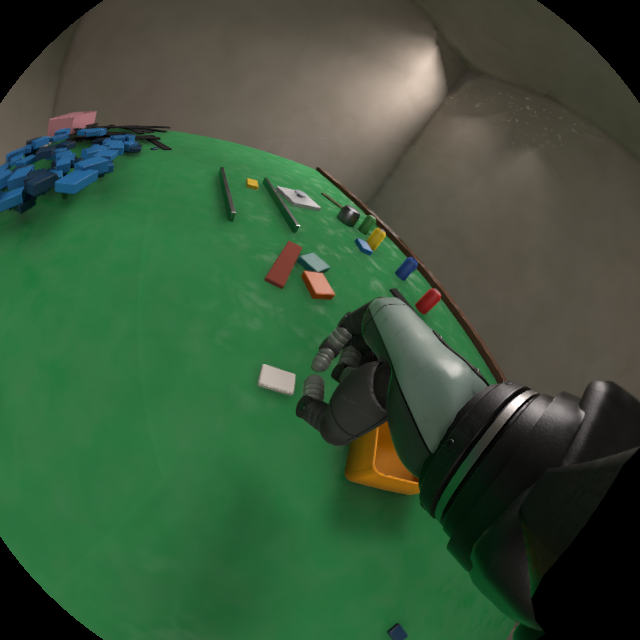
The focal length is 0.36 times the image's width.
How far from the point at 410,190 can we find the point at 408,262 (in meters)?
2.490

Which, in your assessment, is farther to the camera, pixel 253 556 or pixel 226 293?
pixel 226 293

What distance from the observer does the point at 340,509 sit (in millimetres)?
177

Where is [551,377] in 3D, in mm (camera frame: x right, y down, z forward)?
(2071, 514, 1298)

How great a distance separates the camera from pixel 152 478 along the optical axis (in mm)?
121

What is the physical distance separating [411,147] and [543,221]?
191.4cm

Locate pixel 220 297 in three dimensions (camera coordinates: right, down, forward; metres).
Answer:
(-0.128, -0.029, 0.281)

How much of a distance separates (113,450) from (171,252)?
10.62 inches

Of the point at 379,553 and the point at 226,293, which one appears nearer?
the point at 379,553

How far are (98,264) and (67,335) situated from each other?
114mm

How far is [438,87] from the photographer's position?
5.234ft

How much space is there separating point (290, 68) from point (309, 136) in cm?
81.0

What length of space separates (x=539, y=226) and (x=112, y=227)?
2.680 m

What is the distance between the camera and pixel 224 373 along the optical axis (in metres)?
0.220

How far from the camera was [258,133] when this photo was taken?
1.703 meters

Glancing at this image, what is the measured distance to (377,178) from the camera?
105.45 inches

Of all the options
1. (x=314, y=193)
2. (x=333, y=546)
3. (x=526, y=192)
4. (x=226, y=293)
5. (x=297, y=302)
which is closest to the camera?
(x=333, y=546)

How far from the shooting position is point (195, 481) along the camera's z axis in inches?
5.49

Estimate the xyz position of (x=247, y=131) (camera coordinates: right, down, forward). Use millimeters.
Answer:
(-695, -1806, 1642)

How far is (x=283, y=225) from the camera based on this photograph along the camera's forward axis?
503 mm

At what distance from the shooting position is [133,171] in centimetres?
36.6

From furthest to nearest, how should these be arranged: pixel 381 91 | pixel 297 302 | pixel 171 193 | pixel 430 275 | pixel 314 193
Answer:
pixel 381 91
pixel 314 193
pixel 430 275
pixel 171 193
pixel 297 302
